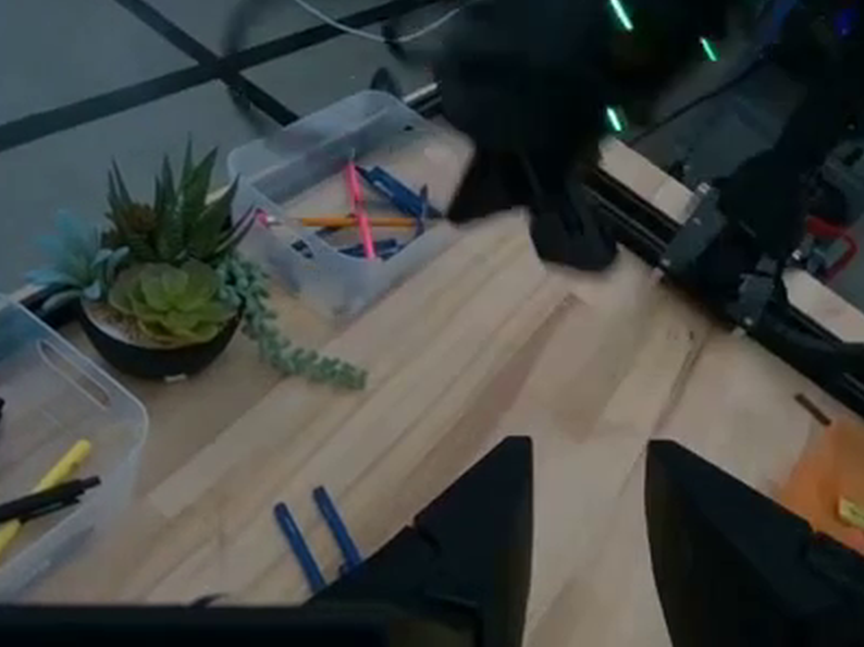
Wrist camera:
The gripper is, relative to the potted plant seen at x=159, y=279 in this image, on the right.
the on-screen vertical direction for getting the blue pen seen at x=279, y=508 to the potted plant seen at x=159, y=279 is up
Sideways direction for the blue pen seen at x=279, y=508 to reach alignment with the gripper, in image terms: right.
